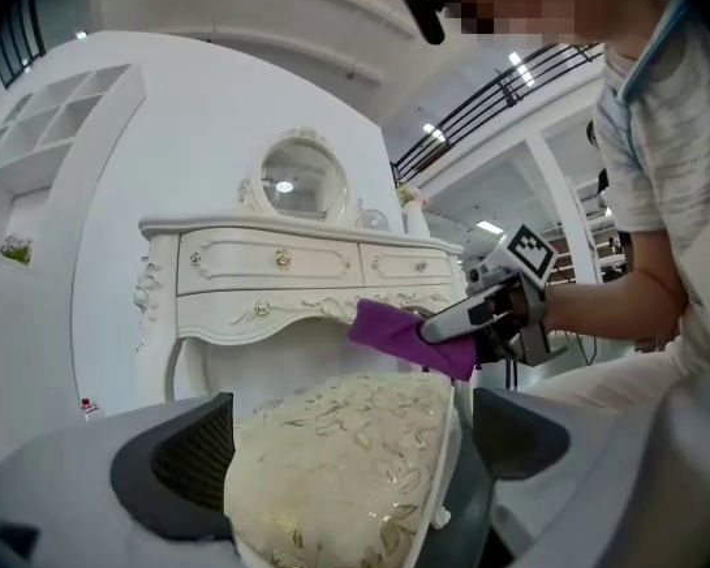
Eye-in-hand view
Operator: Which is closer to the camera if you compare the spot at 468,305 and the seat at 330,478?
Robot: seat at 330,478
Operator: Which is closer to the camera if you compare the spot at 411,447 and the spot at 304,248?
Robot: spot at 411,447
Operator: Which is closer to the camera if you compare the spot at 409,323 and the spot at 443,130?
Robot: spot at 409,323
